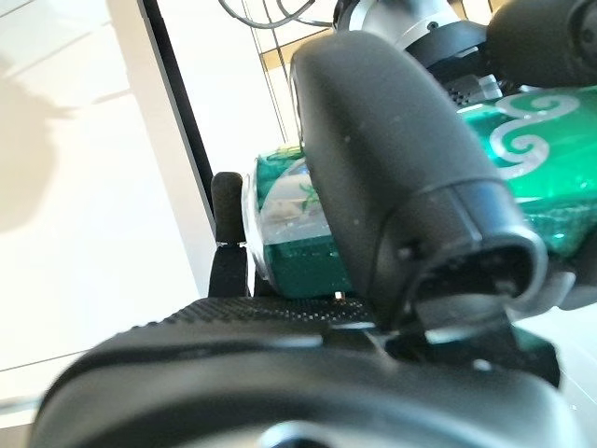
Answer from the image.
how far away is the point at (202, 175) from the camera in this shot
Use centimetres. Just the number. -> 36.8
